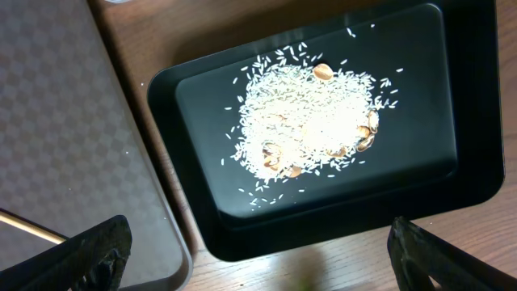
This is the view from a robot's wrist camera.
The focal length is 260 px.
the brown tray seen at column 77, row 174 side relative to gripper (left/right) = left
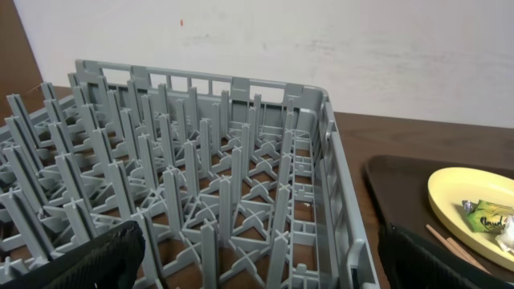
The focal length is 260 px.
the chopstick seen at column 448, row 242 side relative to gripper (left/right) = right
